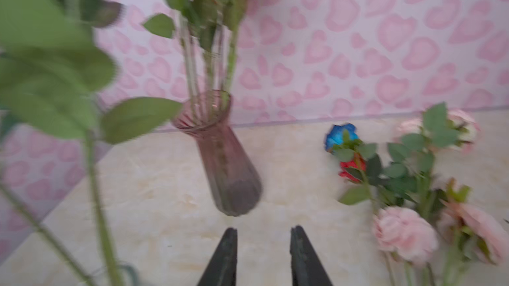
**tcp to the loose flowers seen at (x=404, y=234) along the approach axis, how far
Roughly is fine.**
13 cm in the pointing direction.

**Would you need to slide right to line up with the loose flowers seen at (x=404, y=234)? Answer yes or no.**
yes

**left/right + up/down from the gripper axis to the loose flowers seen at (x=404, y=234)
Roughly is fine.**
Move the gripper 19 cm right and 17 cm down.

